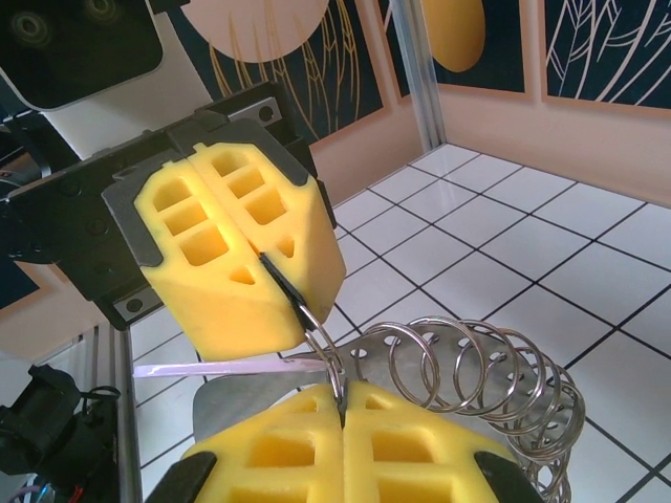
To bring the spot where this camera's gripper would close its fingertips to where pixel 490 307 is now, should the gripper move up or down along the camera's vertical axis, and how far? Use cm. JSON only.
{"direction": "down", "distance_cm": 2.6}

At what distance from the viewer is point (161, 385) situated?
568 millimetres

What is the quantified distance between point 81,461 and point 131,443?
2.29 inches

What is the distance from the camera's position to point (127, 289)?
15.7 centimetres

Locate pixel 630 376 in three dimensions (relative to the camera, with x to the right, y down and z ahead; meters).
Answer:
(0.268, 0.110, 0.371)

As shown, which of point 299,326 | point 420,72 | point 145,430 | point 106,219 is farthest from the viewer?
point 420,72

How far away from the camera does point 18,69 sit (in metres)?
0.111

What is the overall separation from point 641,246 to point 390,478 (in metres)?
0.551

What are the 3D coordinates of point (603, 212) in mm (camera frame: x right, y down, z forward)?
(356, -58, 545)

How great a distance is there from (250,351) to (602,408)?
374 mm

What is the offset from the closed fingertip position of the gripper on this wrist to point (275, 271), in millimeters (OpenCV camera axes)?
(-16, -31, 3)

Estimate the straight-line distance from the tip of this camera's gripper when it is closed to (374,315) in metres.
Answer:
0.450

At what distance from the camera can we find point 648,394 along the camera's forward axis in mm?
355

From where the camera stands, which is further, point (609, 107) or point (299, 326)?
point (609, 107)

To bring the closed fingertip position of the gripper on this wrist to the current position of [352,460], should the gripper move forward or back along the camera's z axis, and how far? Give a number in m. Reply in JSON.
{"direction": "back", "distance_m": 0.032}

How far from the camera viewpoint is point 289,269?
9.6 cm

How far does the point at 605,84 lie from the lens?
1.737 ft

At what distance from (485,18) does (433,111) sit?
229 millimetres

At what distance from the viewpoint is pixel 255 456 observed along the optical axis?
67 mm

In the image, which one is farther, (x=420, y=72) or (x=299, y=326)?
(x=420, y=72)

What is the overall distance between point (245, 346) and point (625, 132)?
2.031 feet

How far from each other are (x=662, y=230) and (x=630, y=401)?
0.246 metres

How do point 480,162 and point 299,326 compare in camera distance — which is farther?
point 480,162

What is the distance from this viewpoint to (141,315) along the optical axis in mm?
165

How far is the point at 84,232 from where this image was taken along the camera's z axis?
0.136 meters

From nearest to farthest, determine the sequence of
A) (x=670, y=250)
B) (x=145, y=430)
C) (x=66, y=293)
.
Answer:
(x=670, y=250)
(x=145, y=430)
(x=66, y=293)

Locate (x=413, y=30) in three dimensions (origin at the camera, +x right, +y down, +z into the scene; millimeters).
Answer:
(146, -420, 768)
